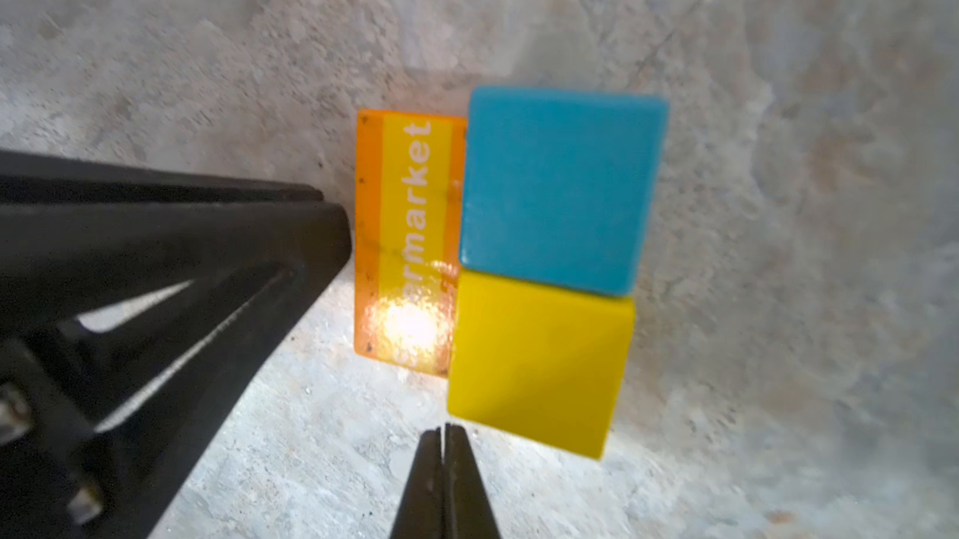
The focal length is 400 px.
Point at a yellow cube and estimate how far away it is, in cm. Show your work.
Position in the image: (542, 340)
Endpoints: (453, 350), (621, 379)
Size in the image = sqrt((621 - 453)**2 + (379 - 350)**2) = 170 px
True size ~ 2.9 cm
Depth = focal length * true size / size in the image = 400 * 2.9 / 170 = 6.8 cm
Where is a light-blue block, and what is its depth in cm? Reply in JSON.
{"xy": [523, 220], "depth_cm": 6.7}
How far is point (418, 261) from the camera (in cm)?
9.1
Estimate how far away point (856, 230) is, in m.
0.077
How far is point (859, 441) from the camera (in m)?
0.086
